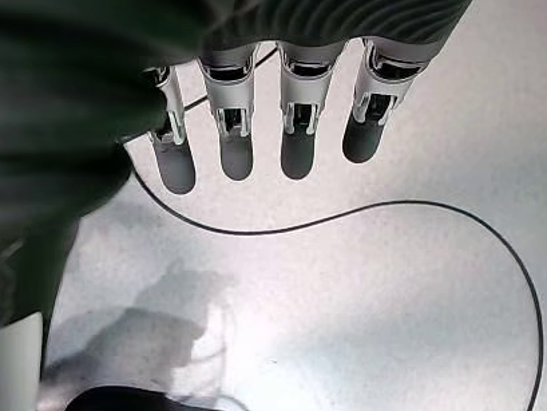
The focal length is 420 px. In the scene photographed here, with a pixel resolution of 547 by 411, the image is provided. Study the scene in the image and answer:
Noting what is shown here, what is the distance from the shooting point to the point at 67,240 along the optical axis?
62 millimetres

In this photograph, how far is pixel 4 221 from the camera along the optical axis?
4.9cm

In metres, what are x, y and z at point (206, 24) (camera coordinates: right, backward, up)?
(-0.009, -0.061, 0.024)

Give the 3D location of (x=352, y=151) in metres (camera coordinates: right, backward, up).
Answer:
(0.033, -0.183, 0.022)

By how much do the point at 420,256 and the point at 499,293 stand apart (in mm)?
115

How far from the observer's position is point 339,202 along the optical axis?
22.59 inches

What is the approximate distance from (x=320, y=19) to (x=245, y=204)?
0.474 metres

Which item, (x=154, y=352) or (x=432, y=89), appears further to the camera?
(x=432, y=89)

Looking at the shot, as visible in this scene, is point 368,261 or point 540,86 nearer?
point 368,261

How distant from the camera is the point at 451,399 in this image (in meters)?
0.509

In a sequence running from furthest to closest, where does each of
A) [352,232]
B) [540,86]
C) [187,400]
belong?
[540,86] → [352,232] → [187,400]

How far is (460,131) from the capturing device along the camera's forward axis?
0.631 meters

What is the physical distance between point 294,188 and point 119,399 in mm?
337

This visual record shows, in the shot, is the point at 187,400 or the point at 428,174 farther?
the point at 428,174

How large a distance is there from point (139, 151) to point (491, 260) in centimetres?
48.5

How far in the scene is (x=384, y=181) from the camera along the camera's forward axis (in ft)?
1.944

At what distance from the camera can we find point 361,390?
0.498 m

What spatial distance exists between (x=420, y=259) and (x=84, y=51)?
0.567m

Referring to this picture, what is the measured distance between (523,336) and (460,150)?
264mm

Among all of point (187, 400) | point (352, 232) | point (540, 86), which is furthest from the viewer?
point (540, 86)

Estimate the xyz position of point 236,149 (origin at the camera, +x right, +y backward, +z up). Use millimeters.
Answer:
(-14, -162, 21)

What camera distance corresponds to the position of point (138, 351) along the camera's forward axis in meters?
0.476

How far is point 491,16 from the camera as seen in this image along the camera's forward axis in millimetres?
697
